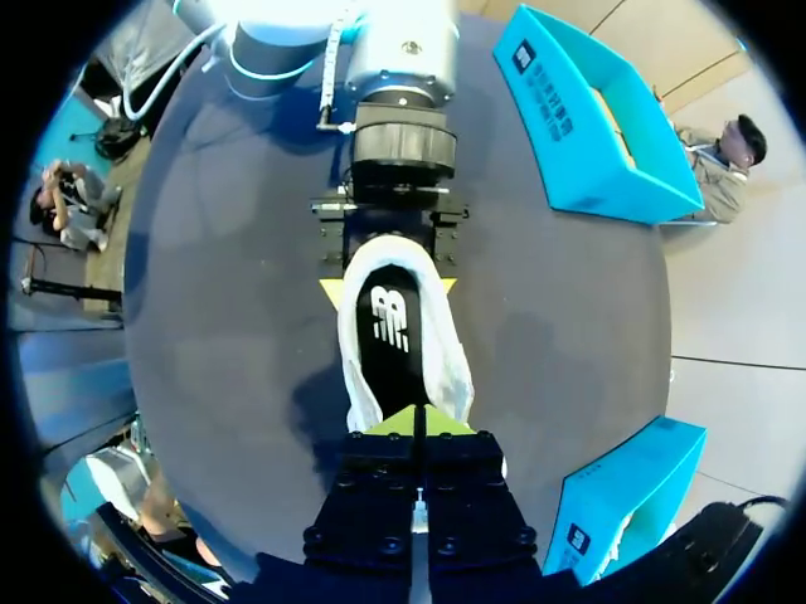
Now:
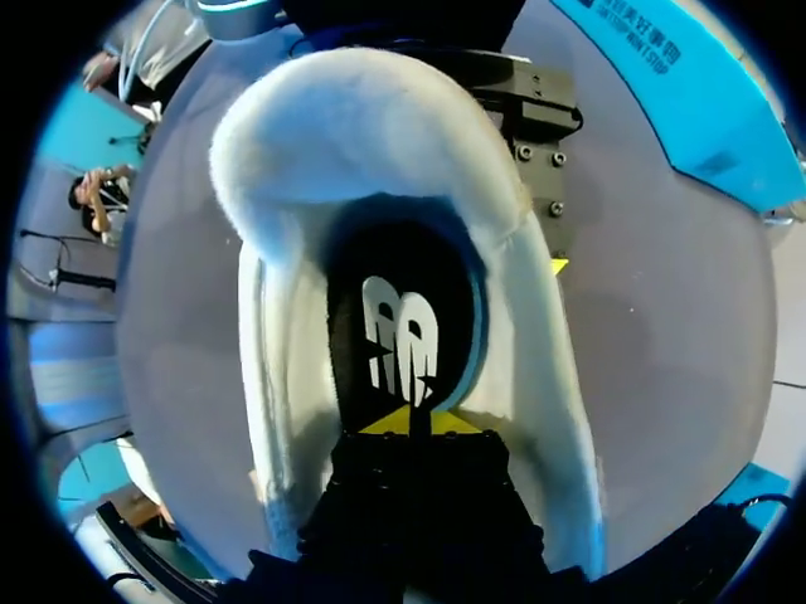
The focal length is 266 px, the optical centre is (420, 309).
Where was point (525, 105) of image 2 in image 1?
[441, 215]
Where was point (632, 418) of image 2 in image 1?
[514, 361]
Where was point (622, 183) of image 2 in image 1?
[505, 226]
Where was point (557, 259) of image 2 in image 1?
[450, 279]
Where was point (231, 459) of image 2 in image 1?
[262, 414]
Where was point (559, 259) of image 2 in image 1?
[451, 279]
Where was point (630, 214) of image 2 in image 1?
[507, 245]
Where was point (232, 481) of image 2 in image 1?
[260, 433]
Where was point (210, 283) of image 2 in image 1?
[249, 290]
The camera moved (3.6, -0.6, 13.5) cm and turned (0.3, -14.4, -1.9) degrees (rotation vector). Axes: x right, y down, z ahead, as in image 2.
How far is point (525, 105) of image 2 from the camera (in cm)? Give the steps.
Same point in image 1: (441, 215)
Lens distortion: too large to triangulate
Depth by eye ≈ 6.5 cm
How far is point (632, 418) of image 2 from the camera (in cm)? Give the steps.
Same point in image 1: (514, 361)
Lens distortion: too large to triangulate
Depth by eye ≈ 12.5 cm
